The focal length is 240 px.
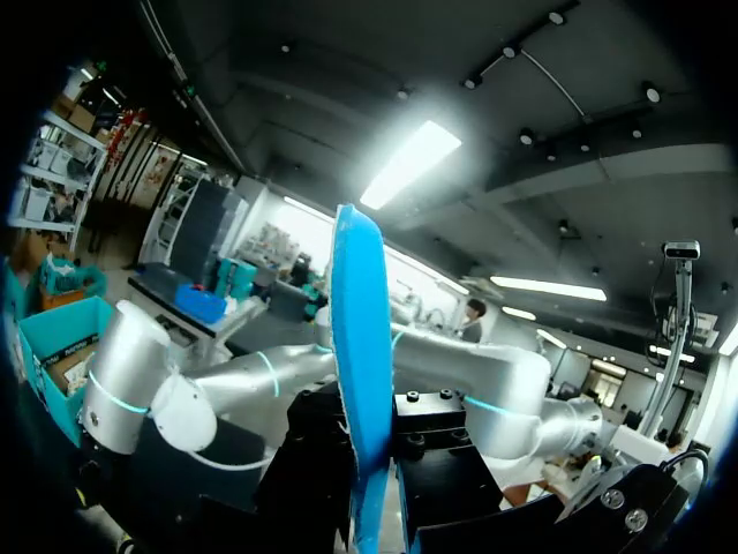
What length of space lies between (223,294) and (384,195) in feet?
7.524

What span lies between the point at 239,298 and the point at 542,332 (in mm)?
6277

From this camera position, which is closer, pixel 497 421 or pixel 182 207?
pixel 497 421

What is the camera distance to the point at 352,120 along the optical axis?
263.3cm

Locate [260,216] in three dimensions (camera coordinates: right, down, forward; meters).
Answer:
(-2.703, -1.583, 5.098)

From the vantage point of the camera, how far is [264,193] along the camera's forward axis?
512.0 cm

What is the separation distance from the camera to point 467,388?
31.5 centimetres

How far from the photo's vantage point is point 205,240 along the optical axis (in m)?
1.453

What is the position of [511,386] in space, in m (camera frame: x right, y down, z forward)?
(0.184, 0.138, 0.274)

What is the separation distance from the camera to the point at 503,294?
5.056 metres

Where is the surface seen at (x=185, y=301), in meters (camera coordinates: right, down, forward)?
(-1.178, 0.108, 1.169)

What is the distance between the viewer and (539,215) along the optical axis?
2869 millimetres

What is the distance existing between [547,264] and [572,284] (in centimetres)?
65.5

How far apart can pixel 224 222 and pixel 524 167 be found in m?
2.805

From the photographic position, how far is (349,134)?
10.028 ft

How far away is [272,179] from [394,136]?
3.458 metres

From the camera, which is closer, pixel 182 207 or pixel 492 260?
pixel 182 207

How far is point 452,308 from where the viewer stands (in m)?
5.396

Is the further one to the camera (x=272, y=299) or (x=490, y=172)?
(x=490, y=172)

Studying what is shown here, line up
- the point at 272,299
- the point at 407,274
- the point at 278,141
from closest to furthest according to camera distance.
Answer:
1. the point at 272,299
2. the point at 278,141
3. the point at 407,274

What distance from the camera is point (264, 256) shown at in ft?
16.115

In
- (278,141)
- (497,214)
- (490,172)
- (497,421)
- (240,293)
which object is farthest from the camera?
(278,141)

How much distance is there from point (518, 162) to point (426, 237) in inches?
129.26
